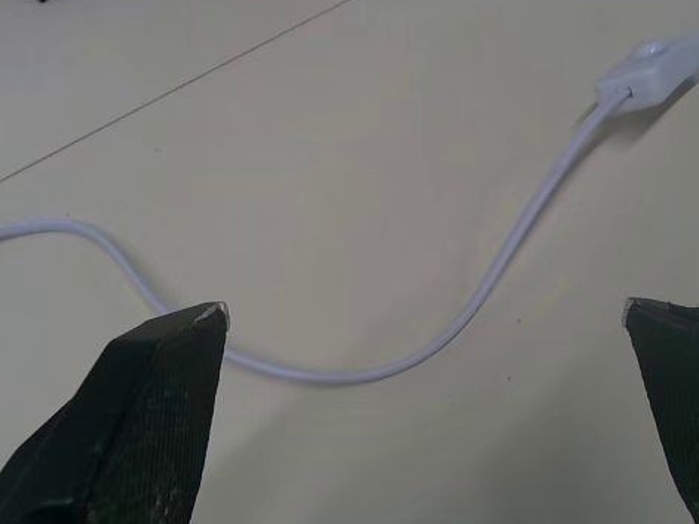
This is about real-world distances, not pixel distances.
<question>how far away is point (x=361, y=287) from point (x=256, y=364)</question>
<answer>approximately 0.043 meters</answer>
<question>How much is the distance from point (x=509, y=322) to point (x=451, y=187)?</question>
<answer>approximately 0.064 meters</answer>
<question>please estimate depth for point (x=361, y=287)</question>
<answer>approximately 0.200 meters</answer>
<question>Guess how far point (x=147, y=437) is from the lens.</question>
<answer>approximately 0.070 meters</answer>
<question>Report the depth value at point (x=256, y=364).</question>
<answer>approximately 0.184 meters</answer>
<question>Let me know the depth of point (x=469, y=229).</question>
<answer>approximately 0.208 meters</answer>
<question>Which is closer to the camera if you compare point (x=451, y=187) and point (x=368, y=340)?</question>
<answer>point (x=368, y=340)</answer>
